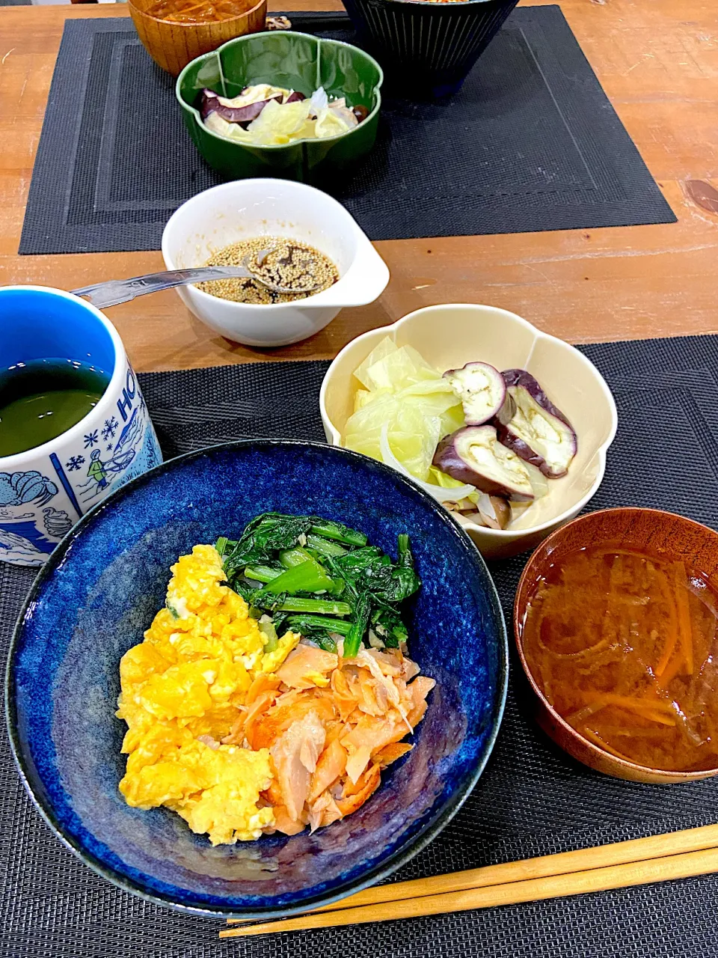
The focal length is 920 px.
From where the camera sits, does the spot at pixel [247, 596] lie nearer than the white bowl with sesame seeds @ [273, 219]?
Yep.

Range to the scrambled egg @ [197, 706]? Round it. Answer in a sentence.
Its depth is about 36cm.

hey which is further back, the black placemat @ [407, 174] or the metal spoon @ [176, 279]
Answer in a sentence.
My answer is the black placemat.

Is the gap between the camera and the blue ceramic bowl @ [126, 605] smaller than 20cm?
Nope.

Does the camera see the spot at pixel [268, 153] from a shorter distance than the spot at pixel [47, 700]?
Nope.

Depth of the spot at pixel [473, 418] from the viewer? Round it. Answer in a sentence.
I'd say 46cm.

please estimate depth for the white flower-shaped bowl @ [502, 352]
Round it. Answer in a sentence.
The depth is 50cm.

